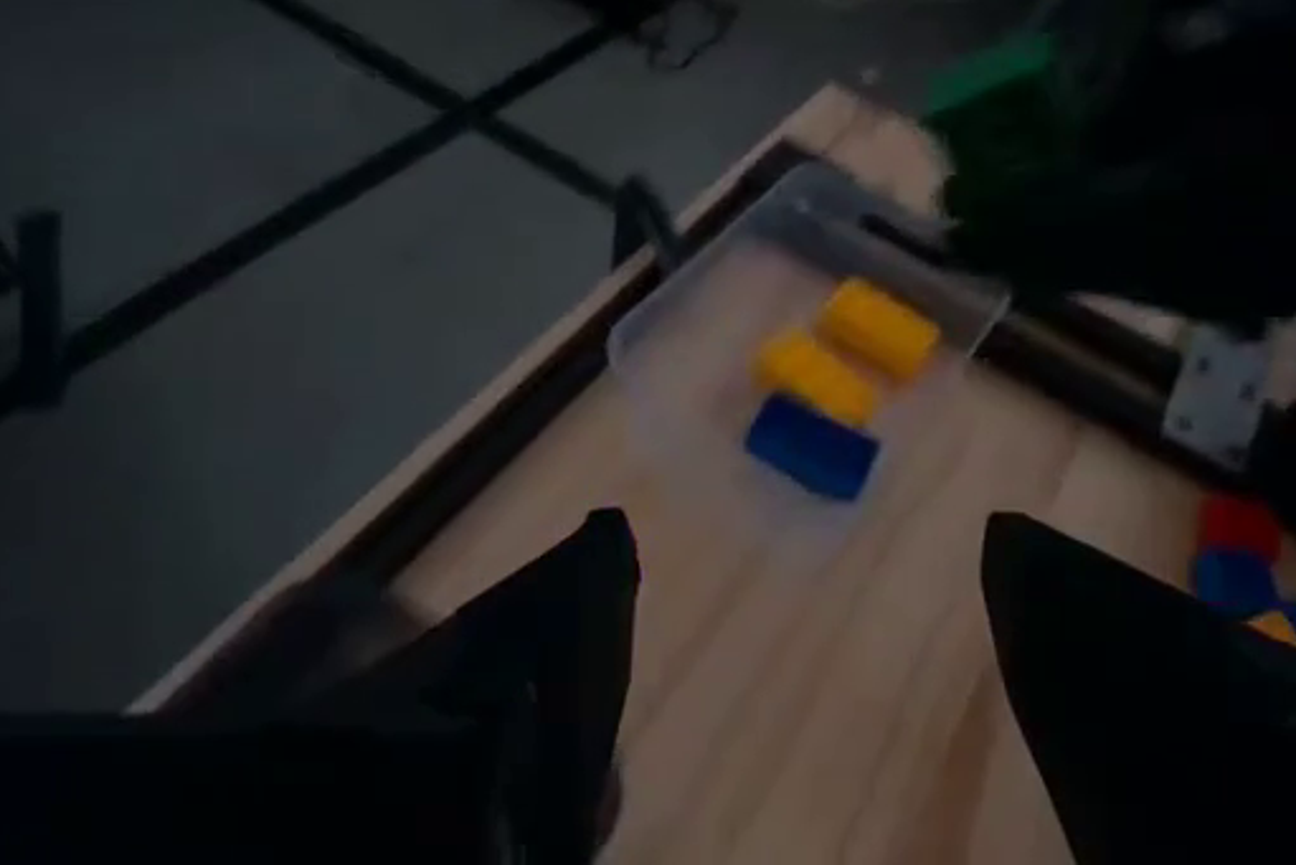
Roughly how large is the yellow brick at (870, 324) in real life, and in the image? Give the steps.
True size ≈ 6.4 cm
Edge pixels: (831, 300), (927, 358)
Size in the image = √((927 - 831)² + (358 - 300)²) = 112 px
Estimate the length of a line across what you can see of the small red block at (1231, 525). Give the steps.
True size ≈ 4.2 cm
Edge pixels: (1199, 520), (1279, 534)
Size in the image = √((1279 - 1199)² + (534 - 520)²) = 81 px
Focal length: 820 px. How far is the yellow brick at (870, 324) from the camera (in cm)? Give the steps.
Distance = focal length · true size / size in the image = 820 · 6.4 / 112 = 46.9 cm
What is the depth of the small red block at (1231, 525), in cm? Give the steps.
Distance = focal length · true size / size in the image = 820 · 4.2 / 81 = 42.5 cm
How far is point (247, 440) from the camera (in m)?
1.312
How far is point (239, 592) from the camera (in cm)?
117.5
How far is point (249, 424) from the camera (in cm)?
132.8
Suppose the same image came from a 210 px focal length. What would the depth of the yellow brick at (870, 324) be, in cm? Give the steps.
Distance = focal length · true size / size in the image = 210 · 6.4 / 112 = 12.0 cm
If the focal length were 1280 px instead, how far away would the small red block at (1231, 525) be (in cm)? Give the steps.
Distance = focal length · true size / size in the image = 1280 · 4.2 / 81 = 66.4 cm
